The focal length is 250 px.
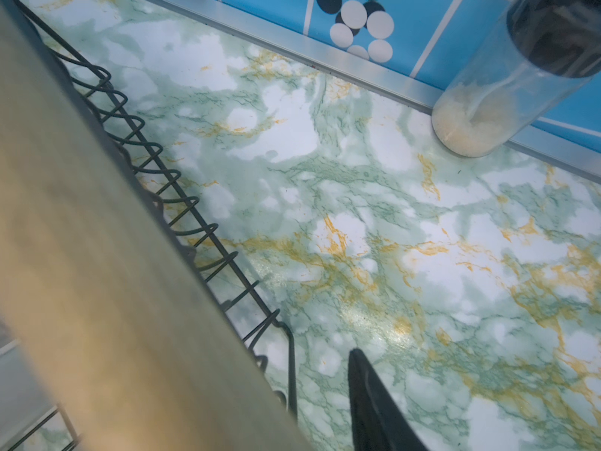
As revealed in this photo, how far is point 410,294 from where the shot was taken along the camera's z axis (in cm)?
22.0

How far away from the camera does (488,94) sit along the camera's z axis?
0.182 metres

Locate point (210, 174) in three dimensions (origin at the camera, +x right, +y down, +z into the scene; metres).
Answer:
(-0.081, -0.044, 0.227)

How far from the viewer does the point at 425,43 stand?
9.07 inches

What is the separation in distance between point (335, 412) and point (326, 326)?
2.53 inches

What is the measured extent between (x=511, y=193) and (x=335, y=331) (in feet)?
0.637

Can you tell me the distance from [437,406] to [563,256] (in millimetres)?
163

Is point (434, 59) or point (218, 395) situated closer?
point (218, 395)

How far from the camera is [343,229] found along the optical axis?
0.224 metres

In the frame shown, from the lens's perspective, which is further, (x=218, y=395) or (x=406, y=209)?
(x=406, y=209)

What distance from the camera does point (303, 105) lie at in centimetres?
23.4

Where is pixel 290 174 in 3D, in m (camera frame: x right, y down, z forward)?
(-0.008, -0.043, 0.228)

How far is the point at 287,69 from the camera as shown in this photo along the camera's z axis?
236 millimetres

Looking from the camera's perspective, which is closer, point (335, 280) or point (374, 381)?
point (374, 381)

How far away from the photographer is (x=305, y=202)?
0.226m

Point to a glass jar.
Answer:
(487, 105)

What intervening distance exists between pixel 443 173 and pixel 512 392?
0.590 feet

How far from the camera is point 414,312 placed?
218 millimetres
